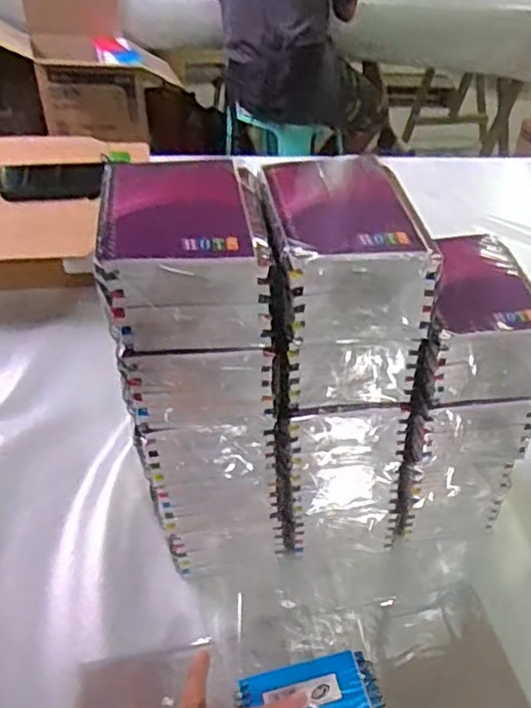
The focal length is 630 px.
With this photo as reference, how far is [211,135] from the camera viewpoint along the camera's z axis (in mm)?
2590

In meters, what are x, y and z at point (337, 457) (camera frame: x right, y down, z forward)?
(0.055, 0.080, 0.475)

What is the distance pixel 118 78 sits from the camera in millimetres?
2044

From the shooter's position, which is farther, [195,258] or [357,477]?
[357,477]

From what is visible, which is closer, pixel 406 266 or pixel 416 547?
pixel 406 266

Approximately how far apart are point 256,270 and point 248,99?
1.79 metres

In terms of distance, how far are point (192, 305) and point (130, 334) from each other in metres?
0.04

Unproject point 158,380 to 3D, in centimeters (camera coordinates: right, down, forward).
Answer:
(-6.3, 2.1, 41.7)

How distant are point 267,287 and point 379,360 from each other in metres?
0.09

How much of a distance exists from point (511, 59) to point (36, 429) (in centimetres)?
223.1

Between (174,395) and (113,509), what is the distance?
237 mm

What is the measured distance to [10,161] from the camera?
100.7 centimetres

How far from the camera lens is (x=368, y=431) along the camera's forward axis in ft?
1.53

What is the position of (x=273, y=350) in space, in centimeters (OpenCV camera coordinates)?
(0.7, 0.3, 41.5)

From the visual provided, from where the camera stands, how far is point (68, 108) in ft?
6.64

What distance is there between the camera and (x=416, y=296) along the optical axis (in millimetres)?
403

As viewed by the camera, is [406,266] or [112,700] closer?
[406,266]

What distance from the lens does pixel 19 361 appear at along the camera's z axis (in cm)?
79.6

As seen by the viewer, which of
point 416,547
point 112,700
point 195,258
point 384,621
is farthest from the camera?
point 416,547

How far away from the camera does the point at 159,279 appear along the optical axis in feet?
1.27

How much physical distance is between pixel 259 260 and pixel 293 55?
5.795 ft

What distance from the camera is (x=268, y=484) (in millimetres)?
488

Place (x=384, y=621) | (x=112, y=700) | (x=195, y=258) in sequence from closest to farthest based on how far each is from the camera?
(x=195, y=258) → (x=112, y=700) → (x=384, y=621)
